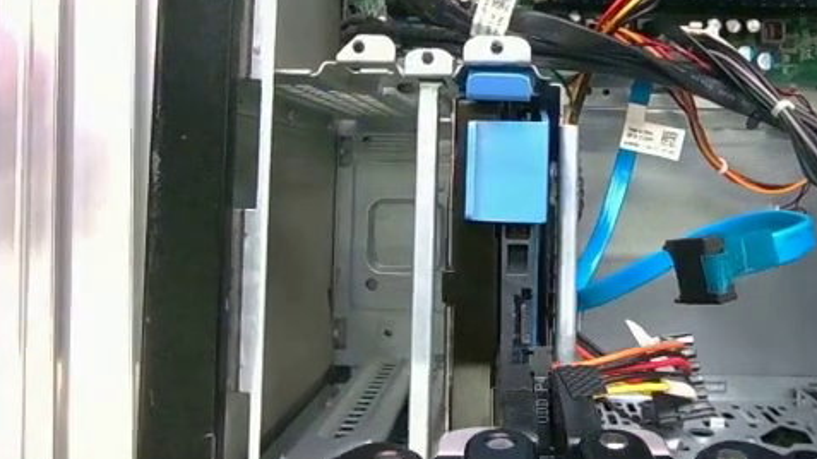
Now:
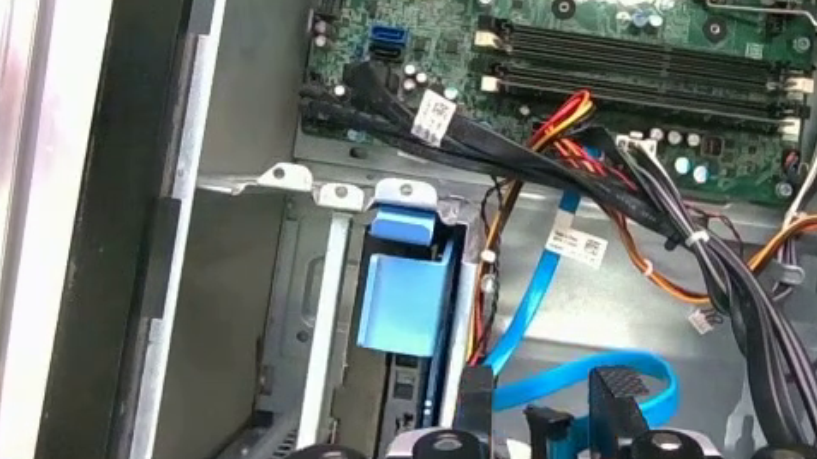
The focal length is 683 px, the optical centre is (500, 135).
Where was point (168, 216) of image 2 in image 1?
[250, 98]
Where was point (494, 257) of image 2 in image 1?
hidden
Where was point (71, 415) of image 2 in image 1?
[174, 317]
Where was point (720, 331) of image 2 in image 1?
hidden
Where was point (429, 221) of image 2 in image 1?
[525, 77]
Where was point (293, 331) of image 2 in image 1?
[361, 279]
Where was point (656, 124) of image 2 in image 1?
[713, 15]
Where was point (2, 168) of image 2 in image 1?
[42, 152]
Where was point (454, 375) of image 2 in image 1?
[569, 248]
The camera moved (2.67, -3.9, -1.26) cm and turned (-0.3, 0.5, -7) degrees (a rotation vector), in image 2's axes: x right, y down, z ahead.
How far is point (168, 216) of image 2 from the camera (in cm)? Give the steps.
Same point in image 1: (250, 98)
Lens distortion: small
With the camera's turn undone = (250, 98) rotated by (0.3, -0.5, 7) degrees = (250, 64)
Shift in y = 64 - 216 = -152 px
Pixels from centre = 64 - 135 = -71 px
Depth = (focal length * move down - pixels from centre * move ahead) / shift = (683 * (-3.9) - (-71) * (-1.26)) / (-152) = (-2663.7 - 89.46) / (-152) = -2753.16 / (-152) = 18.1 cm
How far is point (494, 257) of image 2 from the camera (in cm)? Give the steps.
Same point in image 1: hidden, so can't triangulate
Estimated depth ≈ 27.5 cm
